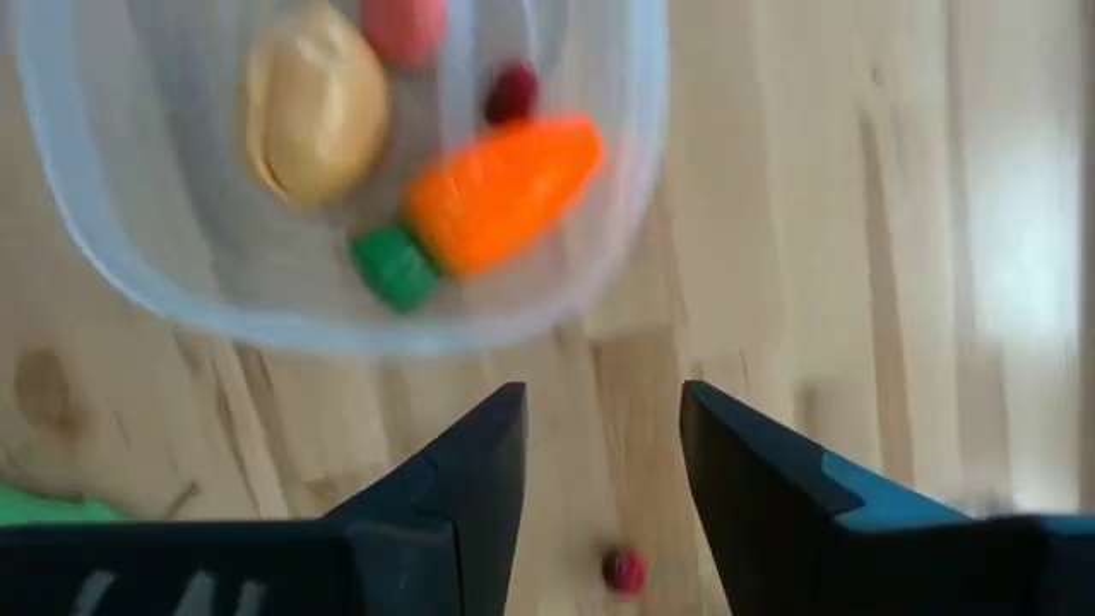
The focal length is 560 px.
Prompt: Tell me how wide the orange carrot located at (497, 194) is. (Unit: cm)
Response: Around 3.6 centimeters

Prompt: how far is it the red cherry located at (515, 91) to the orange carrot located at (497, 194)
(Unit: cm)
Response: Around 5.0 centimeters

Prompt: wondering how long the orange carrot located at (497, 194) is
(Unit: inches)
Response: Around 2.7 inches

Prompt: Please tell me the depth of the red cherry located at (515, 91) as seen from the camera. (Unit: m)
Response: Around 0.207 meters

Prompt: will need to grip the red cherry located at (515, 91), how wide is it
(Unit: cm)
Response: Around 1.7 centimeters

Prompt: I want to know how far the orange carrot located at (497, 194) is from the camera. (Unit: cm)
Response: Around 18.2 centimeters

